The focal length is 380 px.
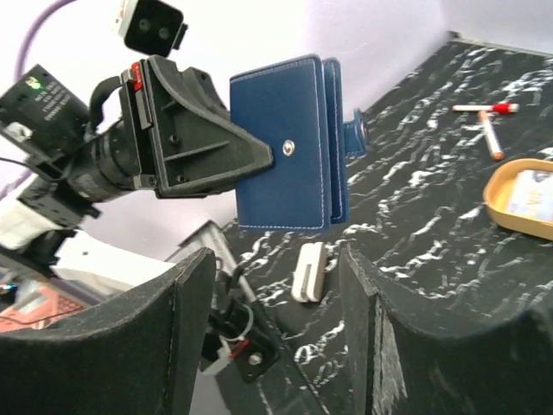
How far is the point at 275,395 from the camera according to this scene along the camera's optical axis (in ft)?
1.77

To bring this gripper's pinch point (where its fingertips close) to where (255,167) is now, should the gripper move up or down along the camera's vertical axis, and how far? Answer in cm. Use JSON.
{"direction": "up", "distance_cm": 4.5}

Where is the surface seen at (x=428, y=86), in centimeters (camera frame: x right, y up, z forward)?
(33.1, 26.4, 80.0)

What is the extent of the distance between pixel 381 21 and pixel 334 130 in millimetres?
726

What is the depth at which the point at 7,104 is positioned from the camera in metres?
0.28

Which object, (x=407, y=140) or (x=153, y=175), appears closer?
(x=153, y=175)

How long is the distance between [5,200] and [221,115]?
13.10 inches

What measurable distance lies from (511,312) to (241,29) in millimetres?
642

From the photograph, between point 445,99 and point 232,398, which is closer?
point 232,398

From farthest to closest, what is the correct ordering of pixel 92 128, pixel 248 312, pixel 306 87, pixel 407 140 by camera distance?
1. pixel 407 140
2. pixel 248 312
3. pixel 92 128
4. pixel 306 87

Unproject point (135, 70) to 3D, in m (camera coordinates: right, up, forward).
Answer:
(-0.100, 0.097, 0.270)

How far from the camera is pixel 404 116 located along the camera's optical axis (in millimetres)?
774

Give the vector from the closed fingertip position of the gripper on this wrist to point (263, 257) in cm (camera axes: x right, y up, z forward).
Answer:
(-2.3, -7.7, 57.9)

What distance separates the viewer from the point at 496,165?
0.58 meters

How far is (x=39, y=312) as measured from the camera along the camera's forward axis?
0.87 metres

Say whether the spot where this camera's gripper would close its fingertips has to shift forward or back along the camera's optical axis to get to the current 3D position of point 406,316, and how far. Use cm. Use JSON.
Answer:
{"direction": "back", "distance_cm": 7.4}

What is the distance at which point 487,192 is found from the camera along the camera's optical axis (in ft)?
1.68

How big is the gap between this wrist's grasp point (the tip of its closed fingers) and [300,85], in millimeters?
118

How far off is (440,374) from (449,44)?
3.189 ft

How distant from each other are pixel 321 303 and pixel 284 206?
1.302 feet

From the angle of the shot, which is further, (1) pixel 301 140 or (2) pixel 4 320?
(2) pixel 4 320

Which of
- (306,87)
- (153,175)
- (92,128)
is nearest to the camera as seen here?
(306,87)

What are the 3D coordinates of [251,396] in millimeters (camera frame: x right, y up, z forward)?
(-36, -282, 556)

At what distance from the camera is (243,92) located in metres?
0.25

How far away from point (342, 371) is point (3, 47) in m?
0.69

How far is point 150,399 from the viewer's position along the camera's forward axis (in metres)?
0.08

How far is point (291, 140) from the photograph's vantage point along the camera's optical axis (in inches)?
8.96
